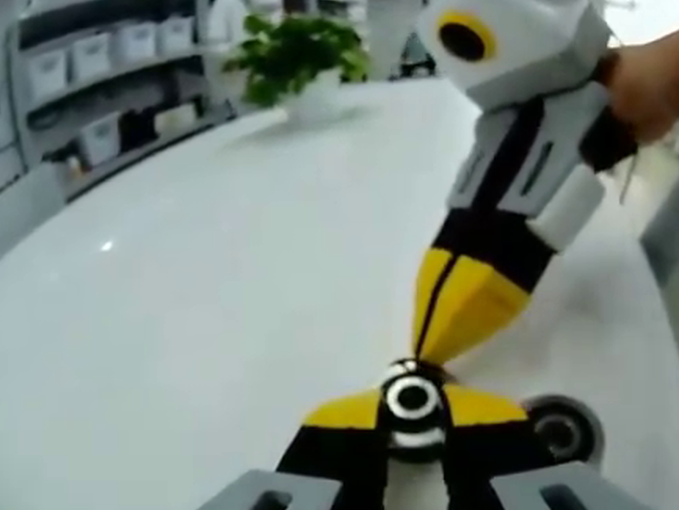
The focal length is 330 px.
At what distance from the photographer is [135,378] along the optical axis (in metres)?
0.180

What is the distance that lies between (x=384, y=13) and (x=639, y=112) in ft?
17.021

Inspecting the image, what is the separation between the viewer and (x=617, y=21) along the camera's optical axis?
2456 mm

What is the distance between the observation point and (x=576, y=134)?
9.2 centimetres

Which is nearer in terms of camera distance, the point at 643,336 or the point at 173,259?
the point at 643,336

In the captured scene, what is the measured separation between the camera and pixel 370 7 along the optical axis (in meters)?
3.988

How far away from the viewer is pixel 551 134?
0.105m

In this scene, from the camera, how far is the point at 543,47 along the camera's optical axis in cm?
8.9

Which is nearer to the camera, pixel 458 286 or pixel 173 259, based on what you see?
pixel 458 286

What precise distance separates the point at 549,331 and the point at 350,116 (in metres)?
0.748

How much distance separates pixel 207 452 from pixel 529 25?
228 mm

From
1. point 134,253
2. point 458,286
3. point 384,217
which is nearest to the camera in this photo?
point 458,286

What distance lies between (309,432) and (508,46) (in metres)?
0.151

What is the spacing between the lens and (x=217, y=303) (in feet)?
0.765

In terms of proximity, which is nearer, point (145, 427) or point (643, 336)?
point (643, 336)

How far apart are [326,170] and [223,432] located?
1.180ft

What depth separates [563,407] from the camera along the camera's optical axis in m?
0.097

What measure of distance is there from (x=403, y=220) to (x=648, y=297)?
0.205 metres

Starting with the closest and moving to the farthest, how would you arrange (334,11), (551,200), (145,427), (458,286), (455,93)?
(551,200) → (458,286) → (145,427) → (455,93) → (334,11)

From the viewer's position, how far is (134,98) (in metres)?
2.059

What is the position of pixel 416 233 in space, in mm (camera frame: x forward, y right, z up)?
(262, 61, 17)

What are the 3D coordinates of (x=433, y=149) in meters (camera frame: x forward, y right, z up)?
(0.442, 0.130, 0.149)

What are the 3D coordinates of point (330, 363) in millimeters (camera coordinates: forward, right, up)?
(171, -6, -57)
